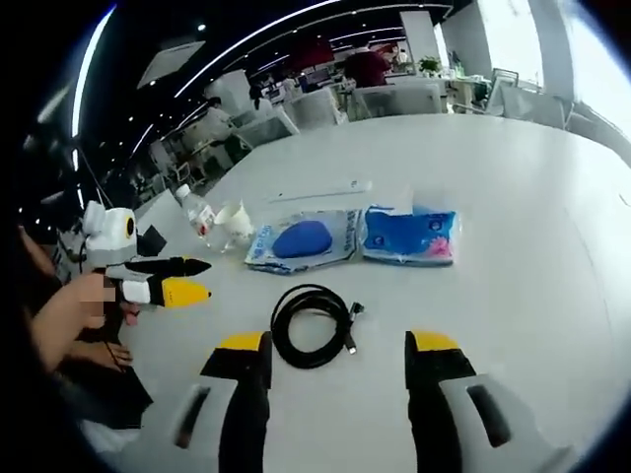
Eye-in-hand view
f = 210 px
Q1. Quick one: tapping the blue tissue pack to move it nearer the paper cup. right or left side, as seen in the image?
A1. Right.

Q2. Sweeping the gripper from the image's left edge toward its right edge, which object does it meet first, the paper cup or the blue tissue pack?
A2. The paper cup.

